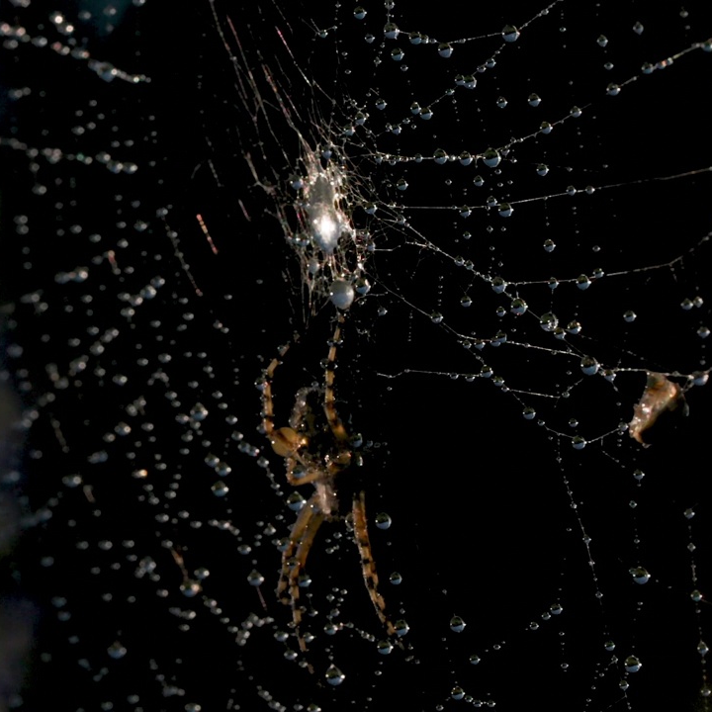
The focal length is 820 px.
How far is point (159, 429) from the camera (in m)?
0.09
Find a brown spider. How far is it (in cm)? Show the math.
Pixel: (319, 473)
Endpoints: (307, 648), (337, 318)
Size in the image = sqrt((337 - 307)**2 + (648 - 318)**2) = 331 px
Actual size ~ 3.0 cm
Distance = focal length * actual size / size in the image = 820 * 3.0 / 331 = 7.4 cm
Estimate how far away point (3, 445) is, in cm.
10.0
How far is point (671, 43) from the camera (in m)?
0.06
